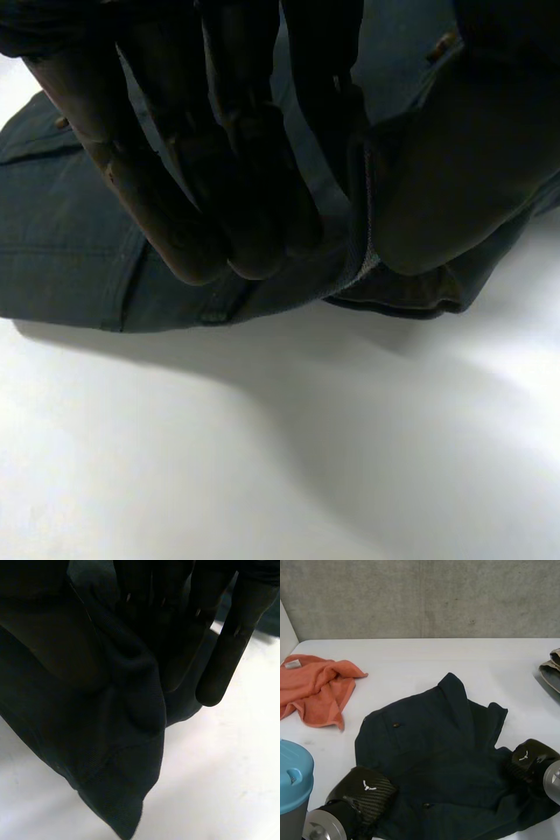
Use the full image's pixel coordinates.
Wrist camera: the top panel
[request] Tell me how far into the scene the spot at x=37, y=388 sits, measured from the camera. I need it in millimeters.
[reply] Roughly 292 mm from the viewpoint.
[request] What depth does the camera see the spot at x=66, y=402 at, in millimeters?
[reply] That's 283 mm.
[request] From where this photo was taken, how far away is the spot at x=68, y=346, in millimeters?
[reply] 303 mm.
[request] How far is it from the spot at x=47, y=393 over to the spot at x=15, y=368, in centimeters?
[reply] roughly 3.3 cm
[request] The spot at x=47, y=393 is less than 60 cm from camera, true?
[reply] yes
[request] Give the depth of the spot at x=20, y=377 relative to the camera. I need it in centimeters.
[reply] Roughly 29.8 cm from the viewpoint.
